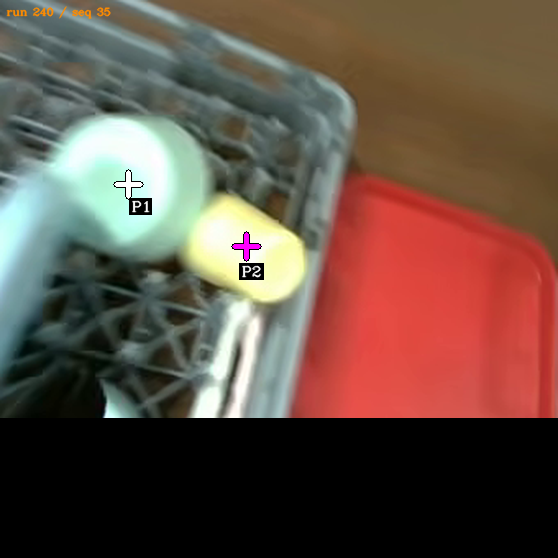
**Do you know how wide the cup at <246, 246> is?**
~6.2 cm

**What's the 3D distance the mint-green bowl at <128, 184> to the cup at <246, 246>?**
~9.4 cm

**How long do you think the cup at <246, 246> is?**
~9.5 cm

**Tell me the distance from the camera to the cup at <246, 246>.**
~39.0 cm

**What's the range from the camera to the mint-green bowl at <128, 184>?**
~37.8 cm

